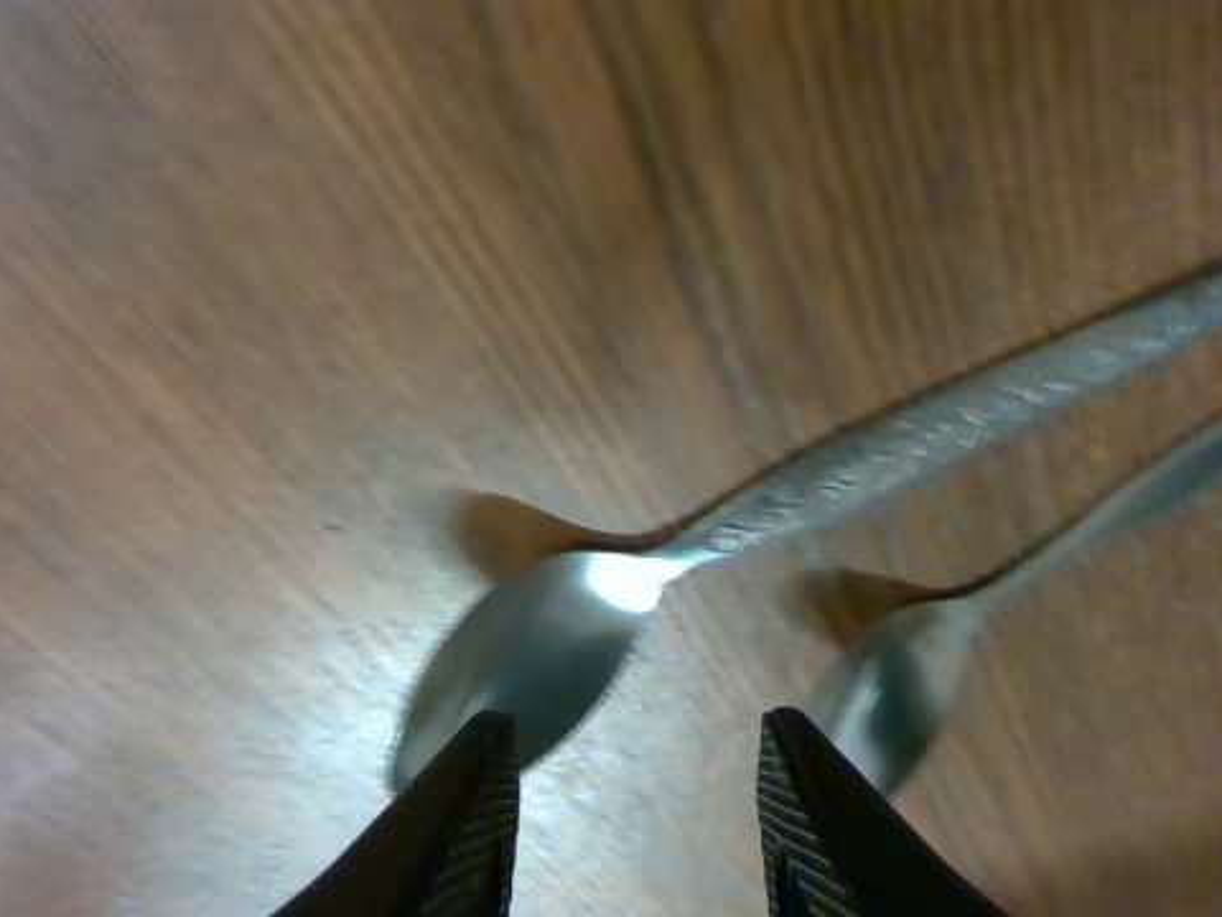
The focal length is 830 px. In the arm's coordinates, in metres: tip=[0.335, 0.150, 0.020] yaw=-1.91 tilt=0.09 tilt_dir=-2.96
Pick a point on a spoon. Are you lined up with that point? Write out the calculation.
Spoon: pixel (525, 663)
Spot straight below the gripper: (628, 591)
Error right in the picture ≈ -0.016 m
Error up in the picture ≈ -0.010 m
Picture right, in the arm's axes = (cos(yaw), sin(yaw)) = (cos(-1.91), sin(-1.91)) = (-0.333, -0.943)
Picture up, in the arm's axes = (-sin(yaw), cos(yaw)) = (0.943, -0.333)
Move = error right · picture right + error up · picture up = -0.016 · (-0.333, -0.943) + (-0.010) · (0.943, -0.333) = (-0.004, 0.018) m
New position = tip + move = (0.335, 0.150) + (-0.004, 0.018) = (0.331, 0.168) m
Length of the move = √((-0.004)² + 0.018²) = 0.018 m
Lined up (within 0.02 m)? 0.018 < 0.02, so yes
